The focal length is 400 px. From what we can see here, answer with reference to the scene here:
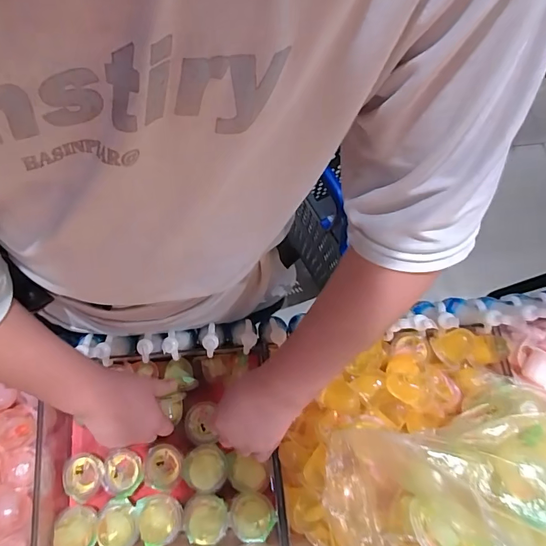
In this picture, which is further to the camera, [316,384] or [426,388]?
[426,388]

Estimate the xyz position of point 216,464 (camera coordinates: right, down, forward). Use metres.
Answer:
(-0.079, 0.252, 0.526)

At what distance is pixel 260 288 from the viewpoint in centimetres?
50.8

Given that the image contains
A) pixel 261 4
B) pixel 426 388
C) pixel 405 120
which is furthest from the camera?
pixel 426 388

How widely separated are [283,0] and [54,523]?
2.117 feet

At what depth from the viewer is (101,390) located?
41.6 centimetres

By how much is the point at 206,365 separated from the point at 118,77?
476 mm

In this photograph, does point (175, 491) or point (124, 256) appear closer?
point (124, 256)

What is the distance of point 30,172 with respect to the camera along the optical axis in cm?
22.0

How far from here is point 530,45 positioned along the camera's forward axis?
23.8 cm

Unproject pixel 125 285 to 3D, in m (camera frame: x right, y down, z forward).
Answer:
(-0.130, 0.010, 0.333)

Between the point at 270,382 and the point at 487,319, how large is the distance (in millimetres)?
309

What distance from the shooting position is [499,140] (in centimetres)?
27.4

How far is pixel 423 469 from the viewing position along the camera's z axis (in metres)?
0.410

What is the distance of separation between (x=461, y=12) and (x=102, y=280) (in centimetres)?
30.0

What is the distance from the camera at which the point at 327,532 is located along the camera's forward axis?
1.561ft

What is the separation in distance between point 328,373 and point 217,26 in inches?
12.48

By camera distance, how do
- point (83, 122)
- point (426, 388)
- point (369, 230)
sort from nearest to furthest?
point (83, 122) < point (369, 230) < point (426, 388)

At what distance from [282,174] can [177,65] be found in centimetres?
11.9

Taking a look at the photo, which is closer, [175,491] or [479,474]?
[479,474]

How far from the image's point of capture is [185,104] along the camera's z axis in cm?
20.5

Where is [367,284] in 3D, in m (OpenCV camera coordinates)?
(0.083, 0.009, 0.372)

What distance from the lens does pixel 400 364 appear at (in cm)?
53.9
